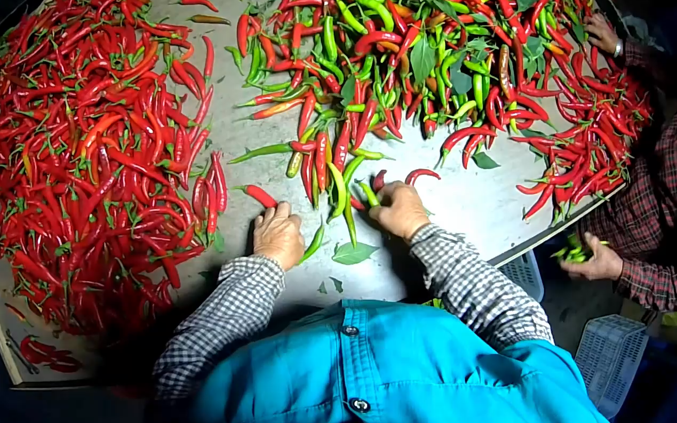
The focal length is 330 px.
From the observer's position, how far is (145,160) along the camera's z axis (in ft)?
1.737

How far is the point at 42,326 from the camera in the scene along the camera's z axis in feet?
1.745

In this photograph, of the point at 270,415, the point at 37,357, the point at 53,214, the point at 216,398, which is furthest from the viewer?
the point at 37,357

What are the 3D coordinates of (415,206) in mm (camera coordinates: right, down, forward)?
(120, -6, 502)

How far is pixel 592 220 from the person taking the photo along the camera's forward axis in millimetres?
721

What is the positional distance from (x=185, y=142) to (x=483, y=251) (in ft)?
2.020

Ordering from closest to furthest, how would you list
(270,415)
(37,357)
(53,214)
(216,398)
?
(270,415)
(216,398)
(53,214)
(37,357)

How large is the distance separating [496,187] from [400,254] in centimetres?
24.9

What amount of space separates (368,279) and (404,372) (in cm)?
38.2

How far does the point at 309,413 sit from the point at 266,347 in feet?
0.303

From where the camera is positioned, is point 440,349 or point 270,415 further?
point 440,349

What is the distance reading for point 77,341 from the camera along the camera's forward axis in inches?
21.81

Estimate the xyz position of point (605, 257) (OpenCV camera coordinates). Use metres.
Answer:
(0.552, 0.100, 0.502)

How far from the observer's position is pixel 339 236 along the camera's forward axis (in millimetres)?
608

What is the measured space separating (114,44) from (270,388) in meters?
0.748

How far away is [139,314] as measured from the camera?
0.533 metres

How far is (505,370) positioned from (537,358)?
1.95 inches

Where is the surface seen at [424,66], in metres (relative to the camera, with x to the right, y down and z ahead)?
(0.155, -0.247, 0.517)

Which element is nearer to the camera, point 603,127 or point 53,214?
point 53,214

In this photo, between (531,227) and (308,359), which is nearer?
(308,359)

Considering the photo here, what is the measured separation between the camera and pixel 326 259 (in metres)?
0.606

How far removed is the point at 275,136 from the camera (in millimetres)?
605

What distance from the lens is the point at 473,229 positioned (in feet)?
1.982
